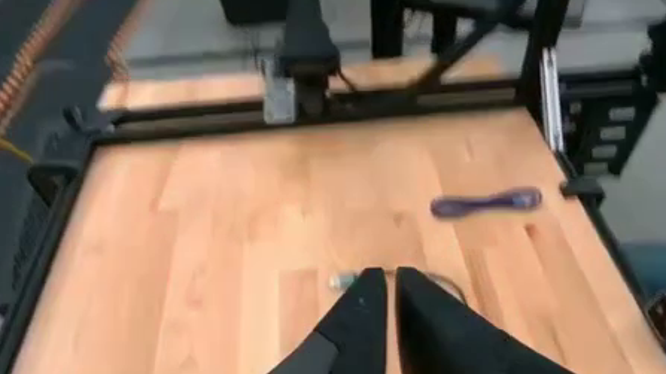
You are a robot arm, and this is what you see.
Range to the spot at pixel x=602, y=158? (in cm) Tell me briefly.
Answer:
The distance from the camera to the spot at pixel x=602, y=158 is 88.3cm.
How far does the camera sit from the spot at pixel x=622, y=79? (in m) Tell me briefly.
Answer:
Seen from the camera, the spot at pixel x=622, y=79 lies at a depth of 0.816m.
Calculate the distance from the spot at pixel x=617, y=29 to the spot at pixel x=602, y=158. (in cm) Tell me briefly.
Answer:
From the spot at pixel x=617, y=29 to the spot at pixel x=602, y=158 it is 211.5cm.
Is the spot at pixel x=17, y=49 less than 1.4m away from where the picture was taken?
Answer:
no
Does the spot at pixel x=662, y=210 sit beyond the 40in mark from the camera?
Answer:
yes
